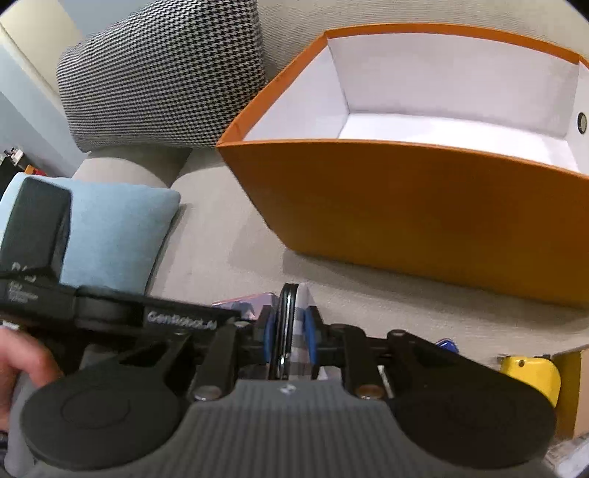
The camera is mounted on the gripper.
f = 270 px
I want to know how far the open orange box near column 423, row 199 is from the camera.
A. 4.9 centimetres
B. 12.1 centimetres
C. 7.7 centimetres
B
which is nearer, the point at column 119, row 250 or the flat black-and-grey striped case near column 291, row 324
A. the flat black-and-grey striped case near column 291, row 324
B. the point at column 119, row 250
A
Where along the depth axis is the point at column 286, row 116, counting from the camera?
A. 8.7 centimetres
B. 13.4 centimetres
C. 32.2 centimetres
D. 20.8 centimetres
D
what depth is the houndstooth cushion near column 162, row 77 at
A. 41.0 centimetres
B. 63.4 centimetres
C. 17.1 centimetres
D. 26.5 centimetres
D
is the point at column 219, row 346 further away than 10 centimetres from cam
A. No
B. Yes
A
